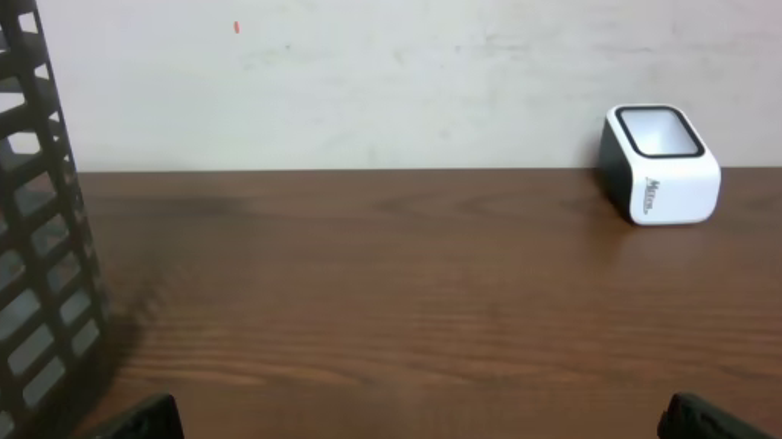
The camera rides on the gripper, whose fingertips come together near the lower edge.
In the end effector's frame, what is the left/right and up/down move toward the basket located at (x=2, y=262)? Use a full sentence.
Move the gripper 18.9 centimetres to the left and 3.3 centimetres down.
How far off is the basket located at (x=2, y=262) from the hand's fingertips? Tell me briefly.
22.9 centimetres from the fingertips.
